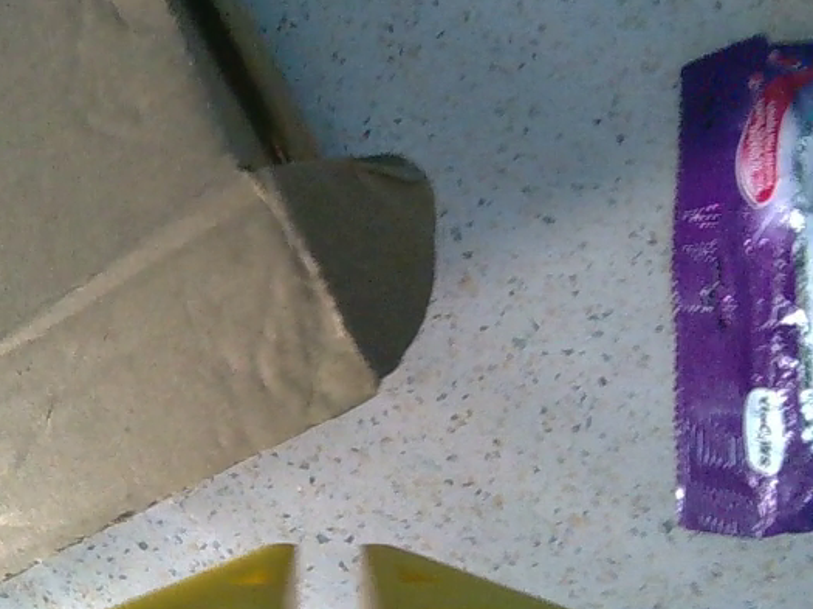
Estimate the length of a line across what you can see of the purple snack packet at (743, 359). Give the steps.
Physical span ≈ 13.6 cm
Edges: (743, 41), (743, 535)
Span in pixels = 535 - 41 = 494 px
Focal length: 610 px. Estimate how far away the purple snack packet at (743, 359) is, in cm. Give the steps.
Distance from the camera = focal length · physical span / span in pixels = 610 · 13.6 / 494 = 16.8 cm
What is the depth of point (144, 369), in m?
0.124
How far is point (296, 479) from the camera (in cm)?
21.4
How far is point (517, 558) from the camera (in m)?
0.197
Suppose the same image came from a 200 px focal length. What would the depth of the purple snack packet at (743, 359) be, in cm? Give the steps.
Distance from the camera = focal length · physical span / span in pixels = 200 · 13.6 / 494 = 5.5 cm
